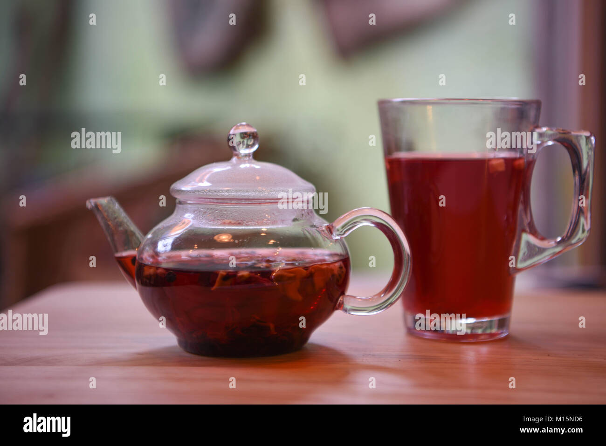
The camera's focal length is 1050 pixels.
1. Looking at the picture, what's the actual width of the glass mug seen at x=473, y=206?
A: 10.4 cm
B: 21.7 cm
A
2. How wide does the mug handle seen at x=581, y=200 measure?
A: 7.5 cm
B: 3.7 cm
B
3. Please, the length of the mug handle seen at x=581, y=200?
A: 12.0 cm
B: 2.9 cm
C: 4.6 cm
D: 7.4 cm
D
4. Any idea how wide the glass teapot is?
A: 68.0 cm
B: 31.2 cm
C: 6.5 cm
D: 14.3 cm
D
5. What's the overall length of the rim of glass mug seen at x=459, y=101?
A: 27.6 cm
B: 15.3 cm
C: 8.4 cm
C
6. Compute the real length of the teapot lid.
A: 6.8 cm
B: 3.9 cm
A
